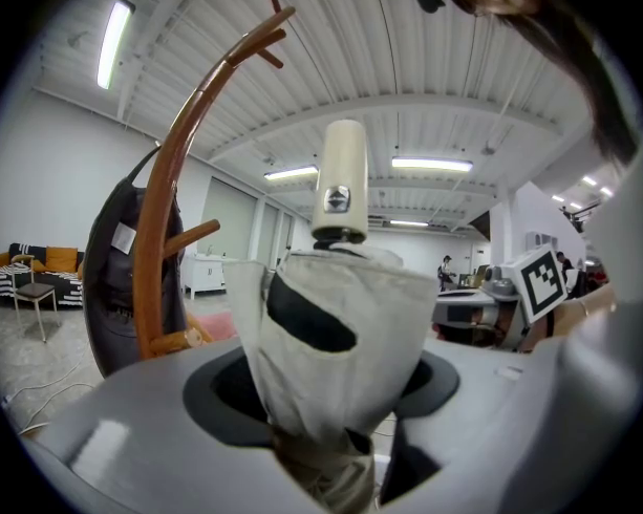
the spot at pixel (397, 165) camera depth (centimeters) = 197
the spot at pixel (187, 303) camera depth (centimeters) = 202
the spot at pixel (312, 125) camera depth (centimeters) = 180
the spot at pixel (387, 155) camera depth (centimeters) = 223
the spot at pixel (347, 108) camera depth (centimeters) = 132
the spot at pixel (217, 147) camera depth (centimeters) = 228
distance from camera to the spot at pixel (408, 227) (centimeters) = 471
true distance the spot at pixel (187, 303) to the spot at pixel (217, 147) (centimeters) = 281
